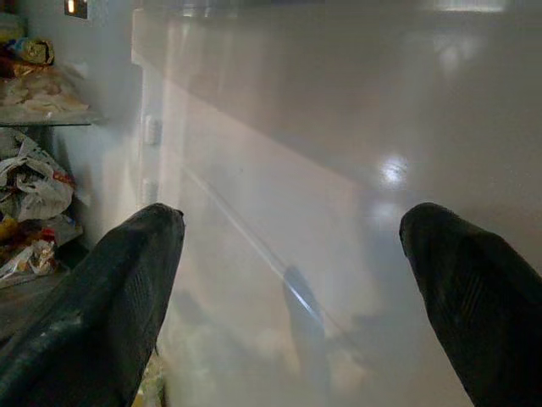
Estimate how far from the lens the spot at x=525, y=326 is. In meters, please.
about 0.060 m
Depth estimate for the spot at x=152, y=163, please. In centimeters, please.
about 42.1 cm
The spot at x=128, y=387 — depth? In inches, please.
about 2.7 in
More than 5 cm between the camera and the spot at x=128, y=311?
yes
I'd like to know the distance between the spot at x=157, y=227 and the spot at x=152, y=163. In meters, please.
about 0.363 m
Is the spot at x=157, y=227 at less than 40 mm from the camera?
no
